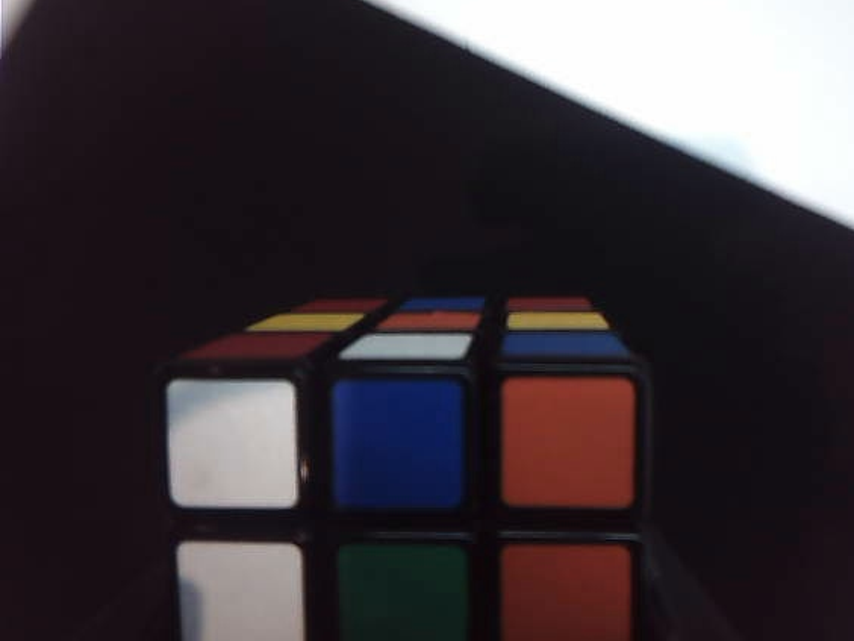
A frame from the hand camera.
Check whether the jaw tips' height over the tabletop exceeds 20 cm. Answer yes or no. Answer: No
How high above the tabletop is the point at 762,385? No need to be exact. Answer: Its height is 0 cm.
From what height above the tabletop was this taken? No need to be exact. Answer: It's 21 cm up.
